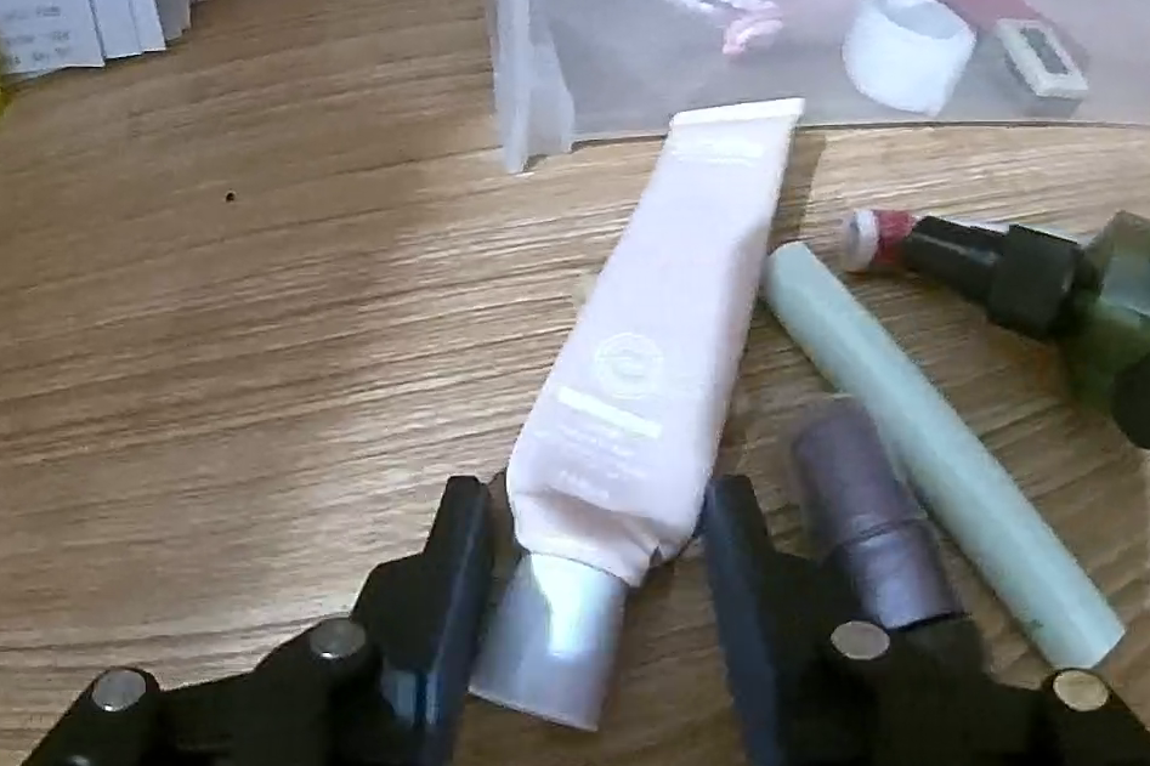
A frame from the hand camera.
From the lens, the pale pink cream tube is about 5 inches away.
